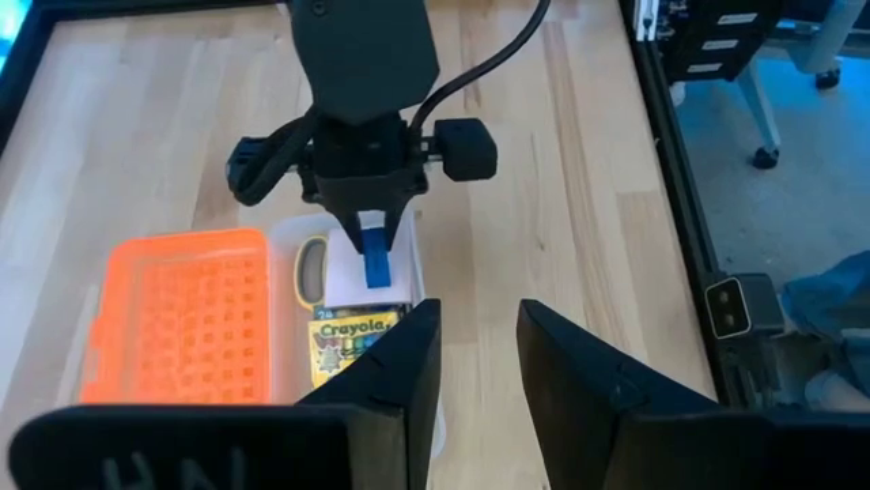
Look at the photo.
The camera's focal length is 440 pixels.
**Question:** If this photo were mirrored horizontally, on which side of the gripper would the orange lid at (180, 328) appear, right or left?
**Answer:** right

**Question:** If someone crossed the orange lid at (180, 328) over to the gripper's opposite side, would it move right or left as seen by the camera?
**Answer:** right

